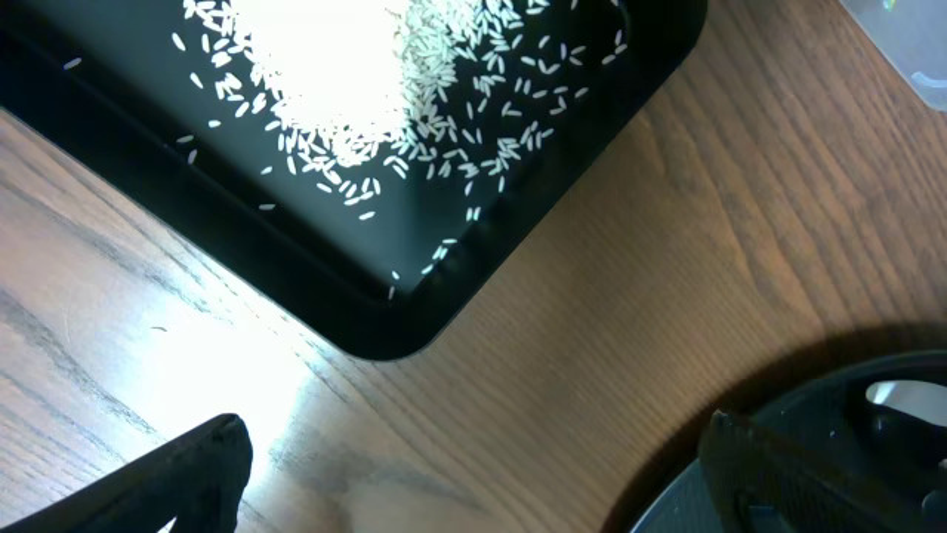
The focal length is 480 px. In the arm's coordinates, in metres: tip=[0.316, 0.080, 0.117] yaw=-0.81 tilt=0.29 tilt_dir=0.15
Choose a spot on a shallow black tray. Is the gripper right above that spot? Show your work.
Shallow black tray: at (314, 259)
Going straight down, the gripper lands at: (431, 292)
Offset right in the picture: about -0.048 m
Offset up in the picture: about 0.012 m
Picture right, in the arm's axes = (cos(yaw), sin(yaw)) = (cos(-0.81), sin(-0.81)) = (0.689, -0.724)
Picture up, in the arm's axes = (-sin(yaw), cos(yaw)) = (0.724, 0.689)
Move = offset right * picture right + offset up * picture up = -0.048 * (0.689, -0.724) + 0.012 * (0.724, 0.689) = (-0.024, 0.043) m
Target = tip + move = (0.316, 0.080) + (-0.024, 0.043) = (0.292, 0.123) m
Distance to move = sqrt((-0.024)^2 + 0.043^2) = 0.049 m
Lined up (within 0.02 m)? 0.049 >= 0.02, so no
